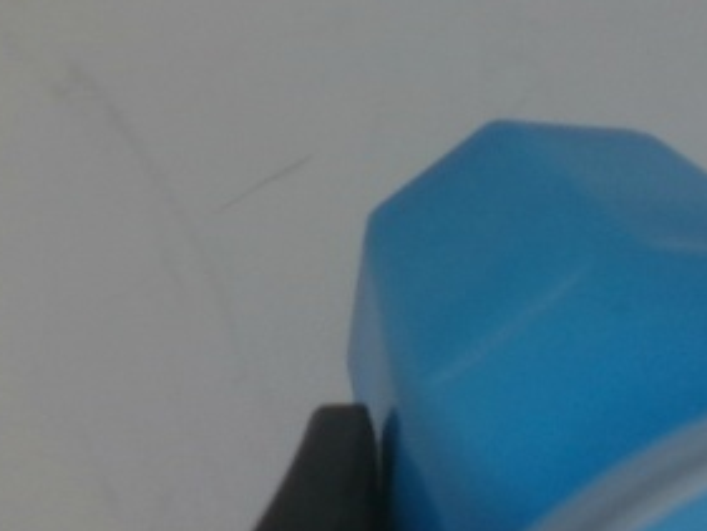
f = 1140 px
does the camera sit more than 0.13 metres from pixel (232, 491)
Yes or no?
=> Yes.
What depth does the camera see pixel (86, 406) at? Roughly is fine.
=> Roughly 0.24 metres.
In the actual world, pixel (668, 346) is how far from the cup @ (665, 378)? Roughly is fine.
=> Roughly 0.01 metres.
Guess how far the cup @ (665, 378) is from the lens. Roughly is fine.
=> Roughly 0.18 metres.
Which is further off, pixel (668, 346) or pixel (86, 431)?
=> Pixel (86, 431).
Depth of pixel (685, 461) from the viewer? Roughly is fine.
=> Roughly 0.16 metres.
